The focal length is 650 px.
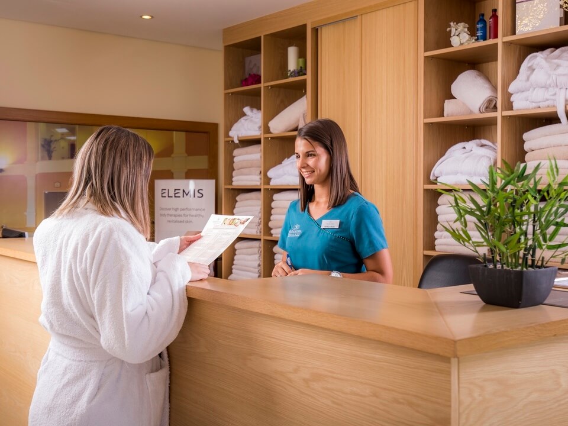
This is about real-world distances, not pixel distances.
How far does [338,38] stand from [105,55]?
2224mm

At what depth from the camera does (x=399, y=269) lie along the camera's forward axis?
408cm

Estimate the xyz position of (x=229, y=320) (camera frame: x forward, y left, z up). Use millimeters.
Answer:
(1680, 139, -276)

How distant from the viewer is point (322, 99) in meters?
4.65

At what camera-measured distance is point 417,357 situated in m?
1.18

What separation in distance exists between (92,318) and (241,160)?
378cm

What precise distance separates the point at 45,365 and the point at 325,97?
315 centimetres

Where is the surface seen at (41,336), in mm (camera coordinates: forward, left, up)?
(2585, 958, -489)

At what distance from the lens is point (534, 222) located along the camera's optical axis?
1.32 metres

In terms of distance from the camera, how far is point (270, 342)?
5.05 feet

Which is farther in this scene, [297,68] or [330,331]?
[297,68]

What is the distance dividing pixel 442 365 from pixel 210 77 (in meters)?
5.48

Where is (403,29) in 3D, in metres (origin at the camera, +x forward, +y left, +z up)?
(4.02, -0.74, 1.13)

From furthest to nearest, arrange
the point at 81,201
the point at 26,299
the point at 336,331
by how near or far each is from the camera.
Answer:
the point at 26,299 → the point at 81,201 → the point at 336,331

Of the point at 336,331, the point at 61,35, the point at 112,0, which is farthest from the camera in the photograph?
the point at 61,35

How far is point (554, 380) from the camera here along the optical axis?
1289 millimetres

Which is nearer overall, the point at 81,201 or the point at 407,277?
the point at 81,201

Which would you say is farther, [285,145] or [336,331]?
[285,145]

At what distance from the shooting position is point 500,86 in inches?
137

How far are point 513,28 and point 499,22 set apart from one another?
3.9 inches

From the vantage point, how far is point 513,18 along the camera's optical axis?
3508 millimetres

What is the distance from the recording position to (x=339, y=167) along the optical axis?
272 centimetres

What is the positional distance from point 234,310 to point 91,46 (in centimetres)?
449
